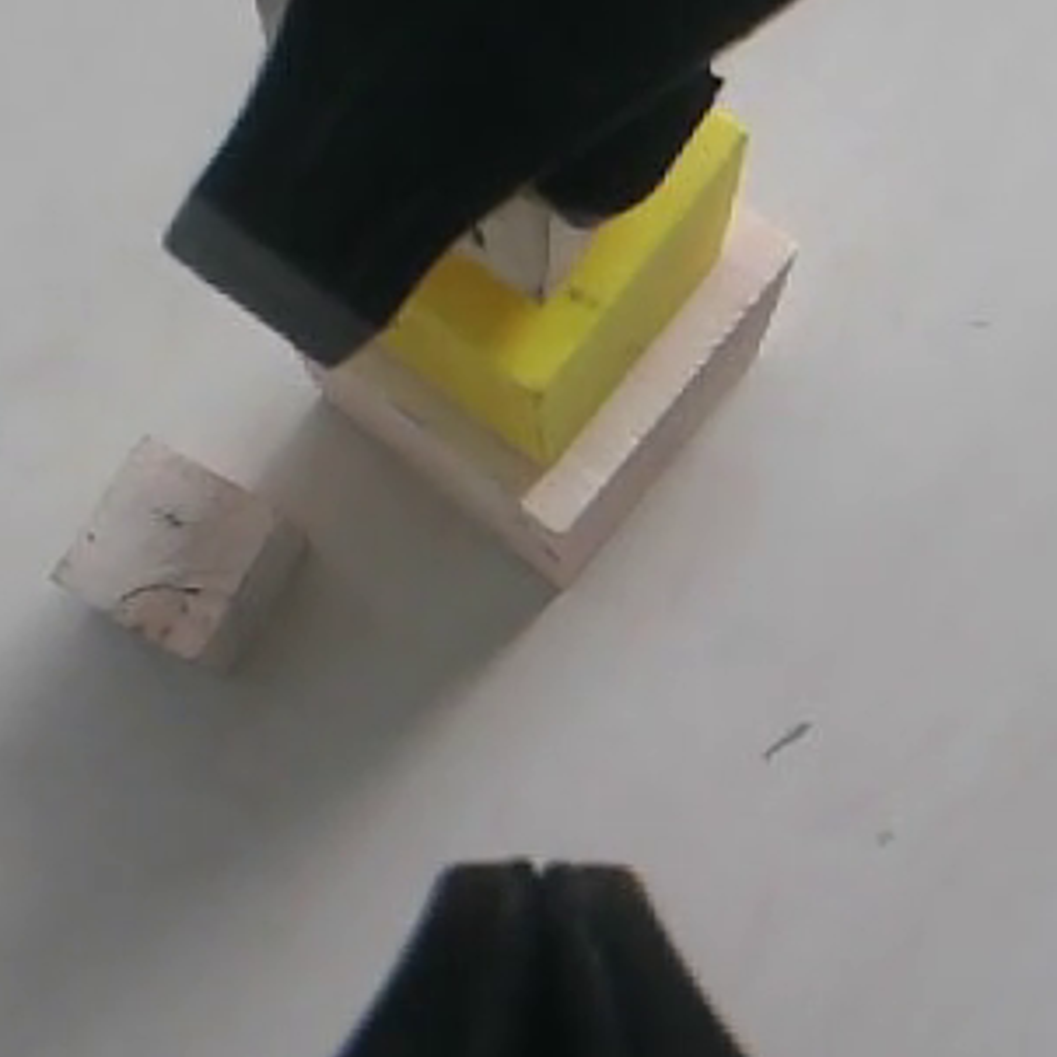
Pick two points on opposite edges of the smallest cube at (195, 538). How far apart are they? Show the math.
Real span ≈ 3.9 cm
Edges: (137, 631), (231, 483)
Span in the image = √((231 − 137)² + (631 − 483)²) = 175 px
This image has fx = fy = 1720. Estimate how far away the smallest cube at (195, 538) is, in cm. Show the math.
Distance = focal length × real span / span in the image = 1720 × 3.9 / 175 = 38.3 cm
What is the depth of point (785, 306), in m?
0.43
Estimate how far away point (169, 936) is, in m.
0.41
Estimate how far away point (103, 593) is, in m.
0.39
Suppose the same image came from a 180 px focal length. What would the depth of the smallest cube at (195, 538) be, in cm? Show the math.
Distance = focal length × real span / span in the image = 180 × 3.9 / 175 = 4.0 cm
